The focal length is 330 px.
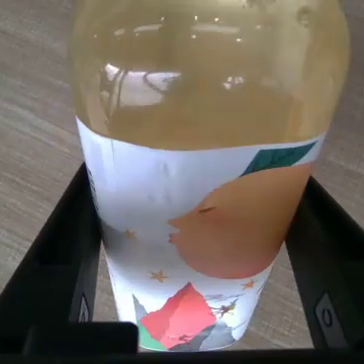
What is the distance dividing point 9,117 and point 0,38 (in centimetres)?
6.3

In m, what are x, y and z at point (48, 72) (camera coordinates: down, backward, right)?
(-0.076, -0.220, -0.092)

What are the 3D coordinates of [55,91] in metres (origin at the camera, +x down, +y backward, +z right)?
(-0.061, -0.217, -0.086)

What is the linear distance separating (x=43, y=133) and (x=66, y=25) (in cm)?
8.4

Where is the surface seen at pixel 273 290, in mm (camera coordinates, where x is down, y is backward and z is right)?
(65, -200, 54)

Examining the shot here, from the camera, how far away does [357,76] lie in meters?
0.240

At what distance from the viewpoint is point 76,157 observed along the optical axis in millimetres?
207

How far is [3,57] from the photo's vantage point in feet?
0.721

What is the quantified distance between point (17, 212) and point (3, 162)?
3.5 centimetres

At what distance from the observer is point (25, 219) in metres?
0.196

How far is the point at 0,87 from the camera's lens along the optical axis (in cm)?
21.4

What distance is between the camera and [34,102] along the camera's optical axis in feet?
0.701

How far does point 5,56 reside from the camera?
0.723ft

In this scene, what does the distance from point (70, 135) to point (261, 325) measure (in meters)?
0.165

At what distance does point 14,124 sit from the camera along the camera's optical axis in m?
0.209

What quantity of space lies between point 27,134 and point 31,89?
0.106 ft

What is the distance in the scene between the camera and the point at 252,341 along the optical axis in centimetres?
19.4

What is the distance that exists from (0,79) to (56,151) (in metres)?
0.067
